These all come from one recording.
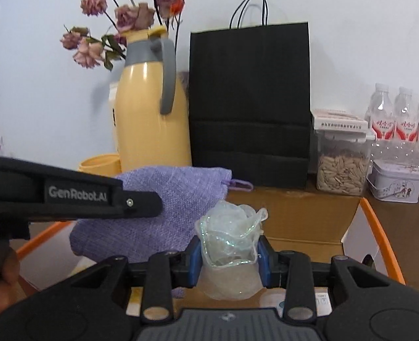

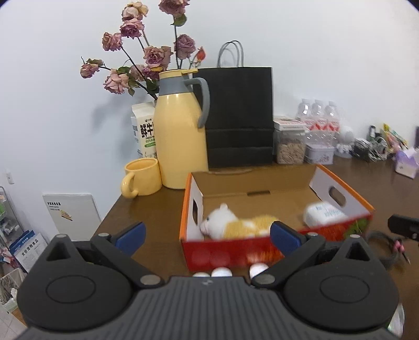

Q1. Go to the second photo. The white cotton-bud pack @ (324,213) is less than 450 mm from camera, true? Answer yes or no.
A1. yes

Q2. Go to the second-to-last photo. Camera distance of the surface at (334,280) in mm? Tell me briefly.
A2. Roughly 73 mm.

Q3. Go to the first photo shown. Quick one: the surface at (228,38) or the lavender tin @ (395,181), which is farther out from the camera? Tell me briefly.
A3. I'd go with the surface at (228,38).

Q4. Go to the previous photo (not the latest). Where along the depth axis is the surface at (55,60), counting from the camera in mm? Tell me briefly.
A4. 802 mm, roughly.

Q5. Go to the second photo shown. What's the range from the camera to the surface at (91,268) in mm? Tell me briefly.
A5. Depth: 57 mm.

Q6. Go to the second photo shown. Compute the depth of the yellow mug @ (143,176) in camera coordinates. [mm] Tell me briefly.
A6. Somewhere near 489 mm.

